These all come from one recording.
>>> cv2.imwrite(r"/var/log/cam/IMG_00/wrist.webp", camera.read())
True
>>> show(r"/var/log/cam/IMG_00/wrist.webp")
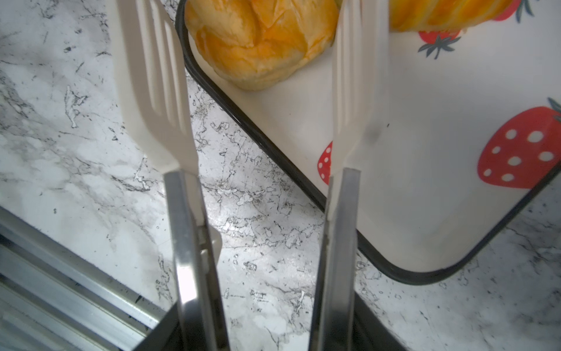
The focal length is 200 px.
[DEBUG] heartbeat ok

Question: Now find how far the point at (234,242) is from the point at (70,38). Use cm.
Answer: 20.4

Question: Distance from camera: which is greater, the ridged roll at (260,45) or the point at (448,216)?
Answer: point at (448,216)

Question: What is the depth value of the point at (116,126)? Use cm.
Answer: 16.1

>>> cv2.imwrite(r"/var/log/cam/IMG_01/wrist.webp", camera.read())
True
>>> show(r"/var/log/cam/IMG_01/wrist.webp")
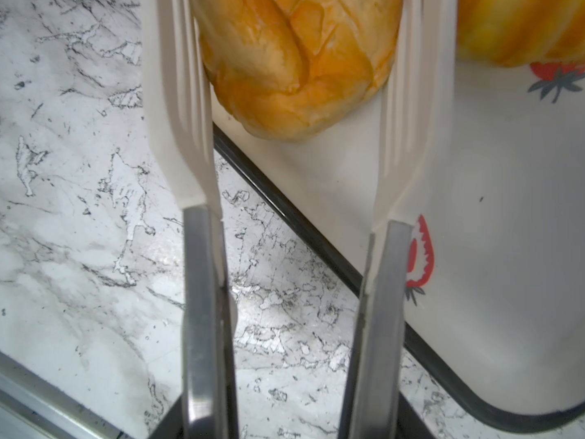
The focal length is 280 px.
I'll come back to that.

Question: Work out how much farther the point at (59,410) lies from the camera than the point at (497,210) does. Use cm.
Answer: 2.7

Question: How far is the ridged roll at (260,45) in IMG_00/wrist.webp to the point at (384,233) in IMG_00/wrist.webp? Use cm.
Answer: 15.3

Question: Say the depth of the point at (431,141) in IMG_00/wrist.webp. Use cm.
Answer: 15.0

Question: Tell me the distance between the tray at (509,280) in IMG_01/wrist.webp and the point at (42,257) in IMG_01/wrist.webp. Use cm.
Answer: 26.3

